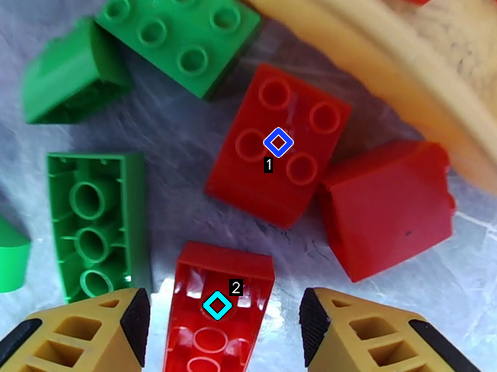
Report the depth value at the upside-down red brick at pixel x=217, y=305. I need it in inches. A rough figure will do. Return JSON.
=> {"value_in": 4}
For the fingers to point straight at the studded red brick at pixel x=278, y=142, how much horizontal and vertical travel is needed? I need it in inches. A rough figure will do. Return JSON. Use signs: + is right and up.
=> {"right_in": 1, "up_in": 2}
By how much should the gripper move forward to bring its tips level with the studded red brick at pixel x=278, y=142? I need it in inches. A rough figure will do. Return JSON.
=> {"value_in": 1}
